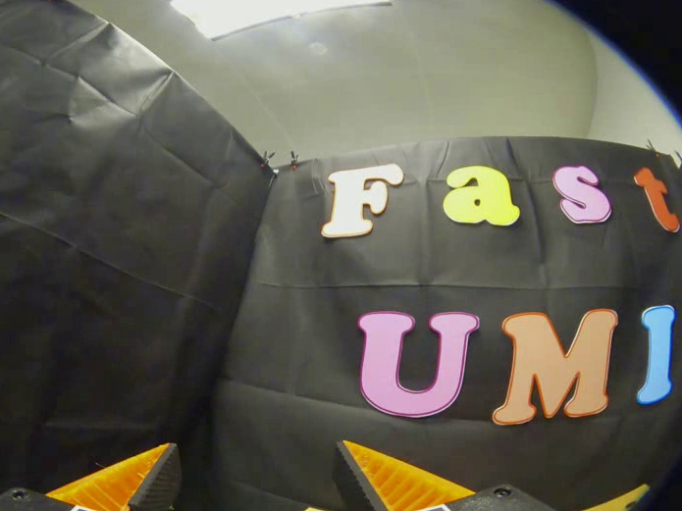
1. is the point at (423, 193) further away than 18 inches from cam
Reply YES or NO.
YES
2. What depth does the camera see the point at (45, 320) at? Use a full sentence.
The range from the camera to the point at (45, 320) is 34.3 centimeters.
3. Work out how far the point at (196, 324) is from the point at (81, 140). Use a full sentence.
A string stretched from the point at (196, 324) to the point at (81, 140) would measure 61.7 centimeters.
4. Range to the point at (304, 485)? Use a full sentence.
The point at (304, 485) has a depth from the camera of 58.6 centimeters.
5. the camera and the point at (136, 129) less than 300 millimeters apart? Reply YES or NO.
NO
